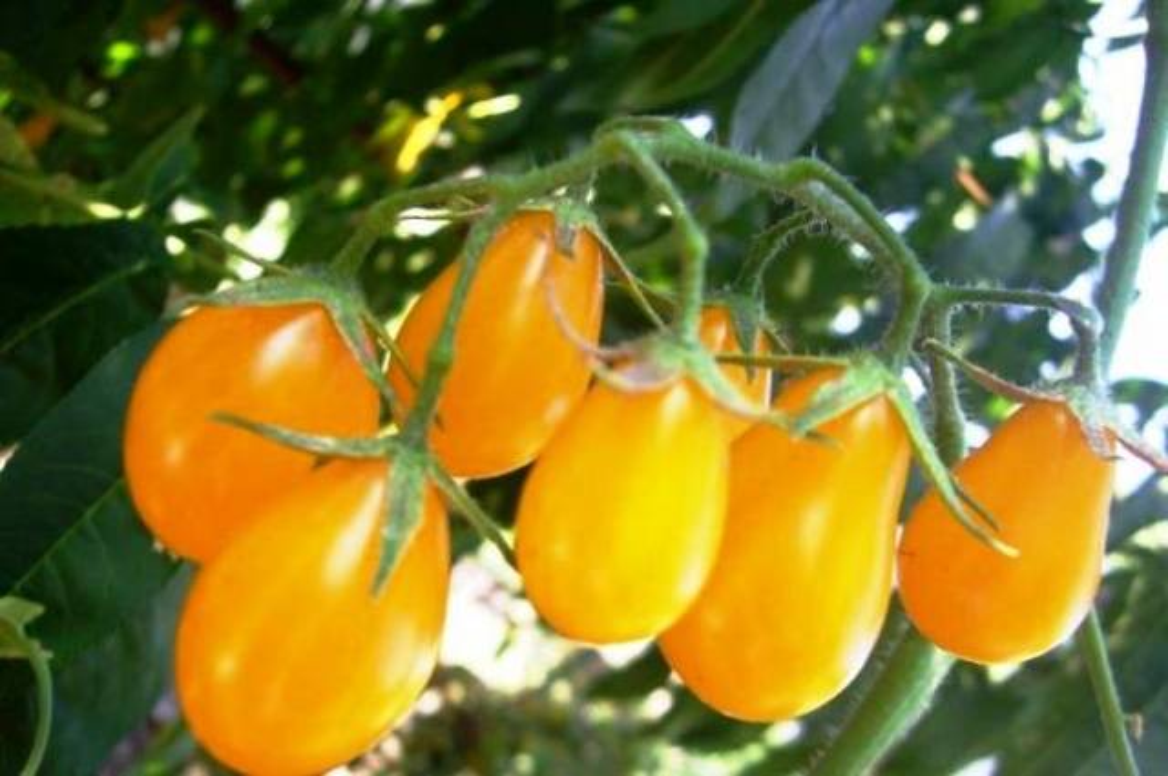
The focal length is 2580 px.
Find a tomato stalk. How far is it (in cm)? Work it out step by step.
Pixel: (681, 227)
Opposite edges: (626, 132), (696, 340)
Size in the image = √((696 − 626)² + (340 − 132)²) = 219 px
True size ≈ 2.8 cm
Depth = focal length × true size / size in the image = 2580 × 2.8 / 219 = 33.0 cm
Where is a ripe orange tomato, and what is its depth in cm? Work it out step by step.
Pixel: (796, 565)
Opposite edges: (738, 718), (880, 397)
Size in the image = √((880 − 738)² + (718 − 397)²) = 351 px
True size ≈ 4.5 cm
Depth = focal length × true size / size in the image = 2580 × 4.5 / 351 = 33.1 cm
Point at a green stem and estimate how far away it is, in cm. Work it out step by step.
Pixel: (829, 207)
Opposite edges: (668, 126), (928, 294)
Size in the image = √((928 − 668)² + (294 − 126)²) = 310 px
True size ≈ 4.1 cm
Depth = focal length × true size / size in the image = 2580 × 4.1 / 310 = 34.1 cm
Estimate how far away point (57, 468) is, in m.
0.392
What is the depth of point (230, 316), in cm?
34.8
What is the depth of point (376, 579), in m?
0.316
